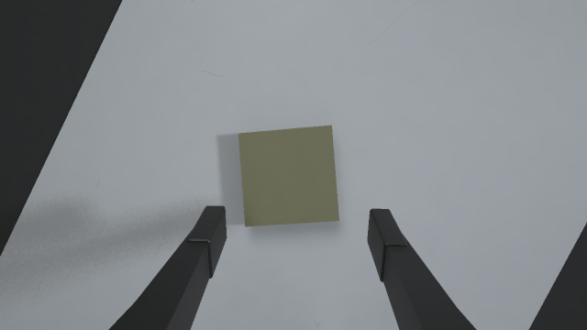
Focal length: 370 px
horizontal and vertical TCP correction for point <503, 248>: Right 11 centimeters; down 3 centimeters.
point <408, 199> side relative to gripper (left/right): Right.
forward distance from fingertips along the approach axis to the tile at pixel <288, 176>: 5 centimeters.
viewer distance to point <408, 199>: 20 centimeters.
